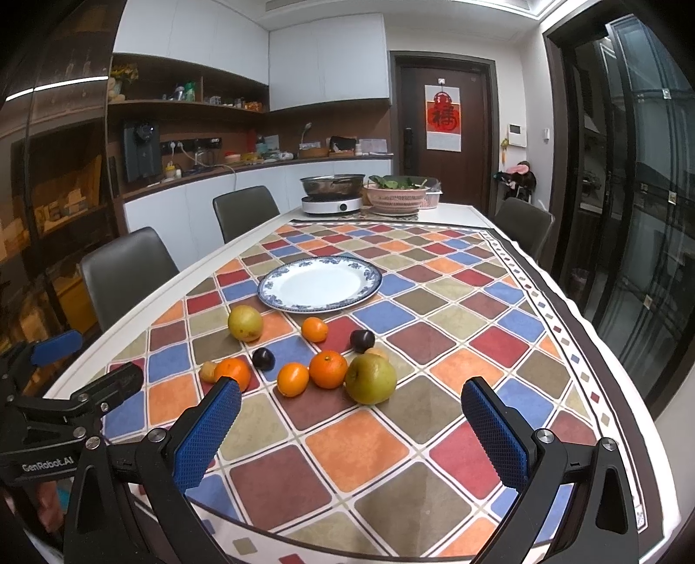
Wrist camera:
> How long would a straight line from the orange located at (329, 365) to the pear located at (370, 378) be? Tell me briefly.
About 50 mm, straight-line.
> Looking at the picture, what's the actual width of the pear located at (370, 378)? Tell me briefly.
Maybe 47 mm.
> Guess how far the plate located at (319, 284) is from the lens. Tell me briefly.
About 472 mm.
